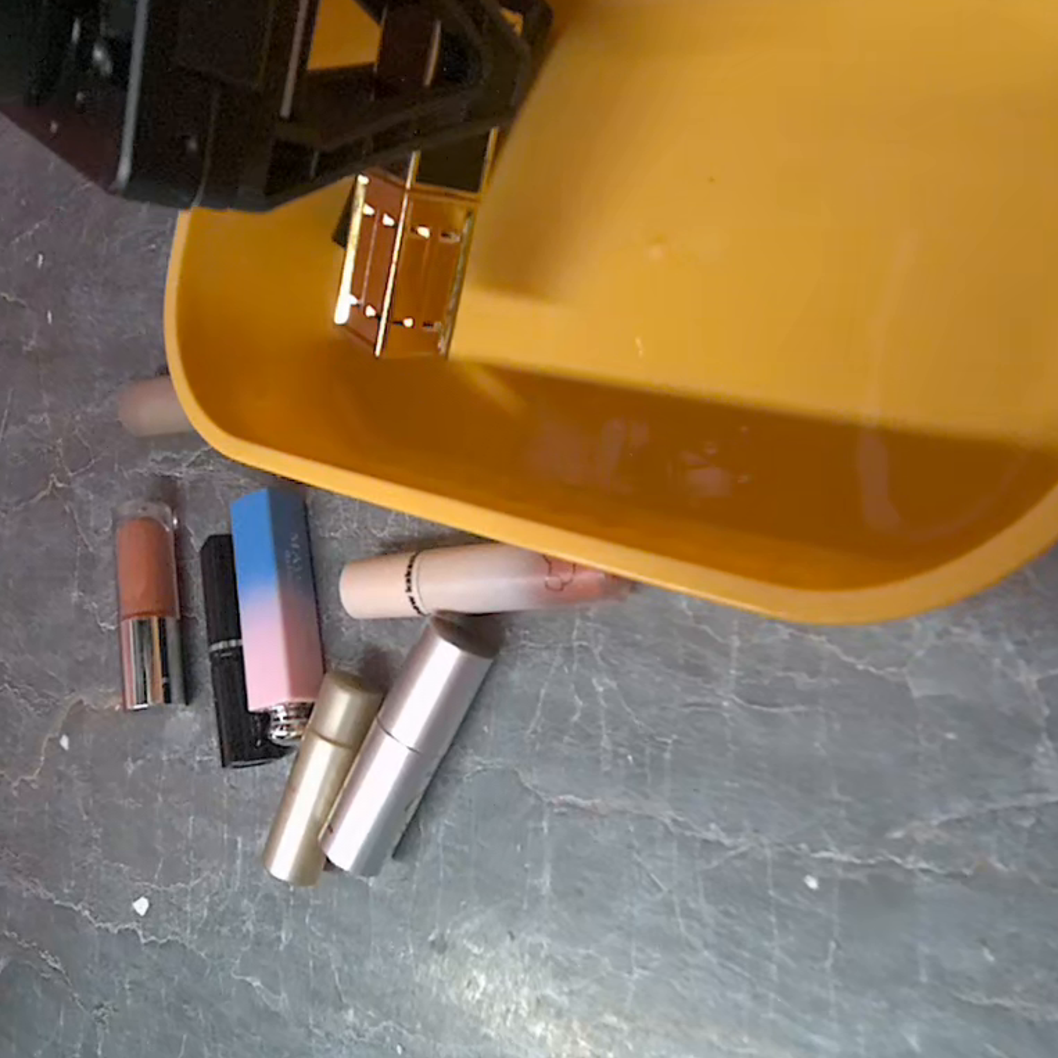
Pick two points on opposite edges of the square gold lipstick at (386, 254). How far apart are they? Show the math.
Real size ≈ 3.1 cm
Edge pixels: (341, 245), (462, 269)
Size in the image = √((462 - 341)² + (269 - 245)²) = 123 px
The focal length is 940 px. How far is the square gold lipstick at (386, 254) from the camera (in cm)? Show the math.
Distance from the camera = focal length × real size / size in the image = 940 × 3.1 / 123 = 23.7 cm
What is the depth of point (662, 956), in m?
0.247
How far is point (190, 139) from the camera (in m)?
0.145
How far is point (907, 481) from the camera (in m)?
0.218
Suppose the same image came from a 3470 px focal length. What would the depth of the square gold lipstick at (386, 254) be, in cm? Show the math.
Distance from the camera = focal length × real size / size in the image = 3470 × 3.1 / 123 = 87.5 cm
